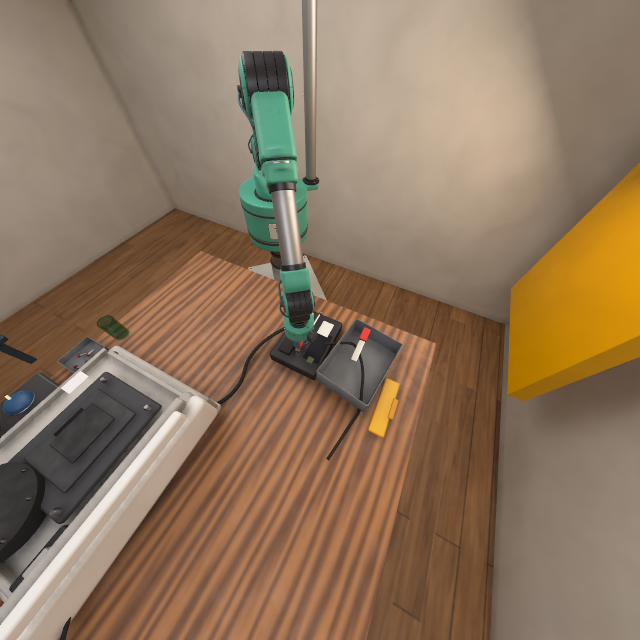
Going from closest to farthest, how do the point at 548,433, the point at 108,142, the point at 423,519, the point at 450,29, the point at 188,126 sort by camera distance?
the point at 450,29
the point at 548,433
the point at 423,519
the point at 188,126
the point at 108,142

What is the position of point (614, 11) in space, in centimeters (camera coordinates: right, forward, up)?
(104.6, 84.2, 109.6)

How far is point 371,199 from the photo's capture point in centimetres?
172.5

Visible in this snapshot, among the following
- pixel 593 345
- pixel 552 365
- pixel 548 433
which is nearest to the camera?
pixel 593 345

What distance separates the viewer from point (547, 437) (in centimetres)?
117.9

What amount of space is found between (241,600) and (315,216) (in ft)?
7.133

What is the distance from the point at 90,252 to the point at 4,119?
0.982 meters

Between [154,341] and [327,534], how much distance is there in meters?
0.977

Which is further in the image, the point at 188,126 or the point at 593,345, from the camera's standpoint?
the point at 188,126

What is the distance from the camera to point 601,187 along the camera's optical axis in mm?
1174

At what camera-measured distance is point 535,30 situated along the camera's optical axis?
3.073 ft

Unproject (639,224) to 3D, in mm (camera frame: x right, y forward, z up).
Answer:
(1080, 801, 323)

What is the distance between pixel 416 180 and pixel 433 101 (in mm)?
376

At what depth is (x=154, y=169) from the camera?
249.8 cm

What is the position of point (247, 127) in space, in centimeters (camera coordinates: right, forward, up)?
(-53.1, 173.5, 140.9)

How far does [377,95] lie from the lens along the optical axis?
1288mm

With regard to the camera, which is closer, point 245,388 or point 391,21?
point 245,388

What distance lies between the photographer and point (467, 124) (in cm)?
121.7

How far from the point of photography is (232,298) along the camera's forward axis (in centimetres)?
117.9

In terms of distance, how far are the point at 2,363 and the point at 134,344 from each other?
1.653 m

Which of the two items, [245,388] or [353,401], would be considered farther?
[245,388]

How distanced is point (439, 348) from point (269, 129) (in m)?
1.824

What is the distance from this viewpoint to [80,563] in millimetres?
527
